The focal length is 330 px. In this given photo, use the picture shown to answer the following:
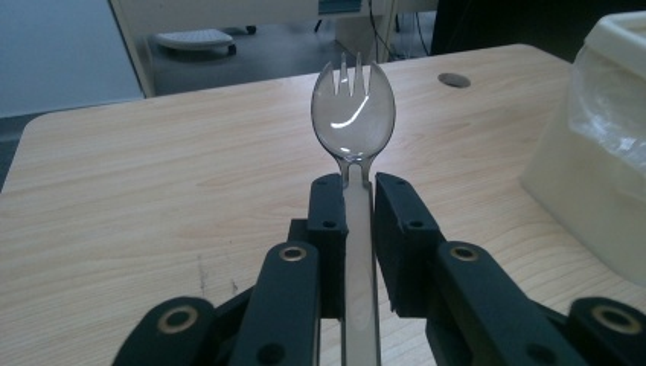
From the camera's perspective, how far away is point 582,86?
249 mm

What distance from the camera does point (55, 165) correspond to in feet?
1.059

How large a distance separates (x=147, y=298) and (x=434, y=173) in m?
0.279

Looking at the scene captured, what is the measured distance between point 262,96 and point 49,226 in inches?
10.49

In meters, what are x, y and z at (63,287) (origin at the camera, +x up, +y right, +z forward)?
(-0.074, -0.184, 0.232)

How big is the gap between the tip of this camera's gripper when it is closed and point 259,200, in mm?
201

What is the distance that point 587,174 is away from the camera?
0.262 m

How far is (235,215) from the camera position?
0.287m

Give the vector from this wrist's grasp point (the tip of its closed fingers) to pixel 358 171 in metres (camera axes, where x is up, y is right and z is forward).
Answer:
(0.011, 0.003, 0.000)

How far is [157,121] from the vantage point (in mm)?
384

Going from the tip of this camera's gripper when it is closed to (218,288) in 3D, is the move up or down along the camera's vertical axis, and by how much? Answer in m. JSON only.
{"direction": "down", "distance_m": 0.069}

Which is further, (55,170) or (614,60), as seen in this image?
(55,170)

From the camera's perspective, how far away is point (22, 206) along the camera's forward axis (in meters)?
0.283

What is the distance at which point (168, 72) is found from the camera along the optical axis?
1.749m

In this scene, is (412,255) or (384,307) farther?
(384,307)

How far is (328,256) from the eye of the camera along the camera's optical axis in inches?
3.03

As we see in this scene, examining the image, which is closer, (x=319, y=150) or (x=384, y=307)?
(x=384, y=307)

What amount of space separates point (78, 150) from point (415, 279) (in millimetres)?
385

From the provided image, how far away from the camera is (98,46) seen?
121.7 cm

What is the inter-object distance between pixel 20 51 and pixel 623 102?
5.283ft

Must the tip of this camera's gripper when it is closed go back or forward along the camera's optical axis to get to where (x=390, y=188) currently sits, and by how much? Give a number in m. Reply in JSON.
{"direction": "back", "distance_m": 0.021}

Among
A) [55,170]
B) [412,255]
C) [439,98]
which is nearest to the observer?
[412,255]

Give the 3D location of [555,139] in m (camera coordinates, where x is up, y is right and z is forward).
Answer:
(0.038, 0.200, 0.284)

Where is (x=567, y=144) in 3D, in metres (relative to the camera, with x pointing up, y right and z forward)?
(0.032, 0.202, 0.271)

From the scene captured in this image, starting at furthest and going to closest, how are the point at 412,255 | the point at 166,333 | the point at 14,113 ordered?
the point at 14,113 → the point at 412,255 → the point at 166,333

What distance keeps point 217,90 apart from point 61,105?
1262 millimetres

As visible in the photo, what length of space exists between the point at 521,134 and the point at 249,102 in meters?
0.341
